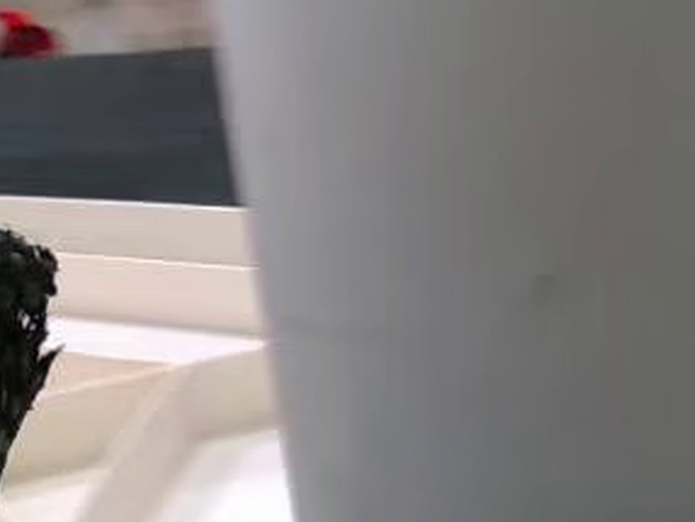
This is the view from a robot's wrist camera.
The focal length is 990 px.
Find the distance between pixel (433,348) and the camera. (in cm) No need to be exact. Format: JSON
Answer: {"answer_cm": 6}
What's the z-distance of pixel (676,263) from the camera? (in cm) No need to be exact. Format: JSON
Answer: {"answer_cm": 6}
What's the distance from my viewpoint to pixel (550,134)? (in cm) No need to be exact. Format: JSON
Answer: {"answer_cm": 5}
Looking at this photo, would you say pixel (421,326) is nearer to the camera than pixel (173,496)? Format: JSON
Answer: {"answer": true}
Find the distance between pixel (278,326) and the camera. (in cm) No need to be exact. Format: JSON
Answer: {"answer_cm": 7}
Q: distance between pixel (365,176) and pixel (433,348)? (in cm) No need to be exact. Format: JSON
Answer: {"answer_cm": 1}
How far is pixel (365,176) from where the picture was taken? (in cm) No need to be exact. Format: JSON
Answer: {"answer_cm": 6}
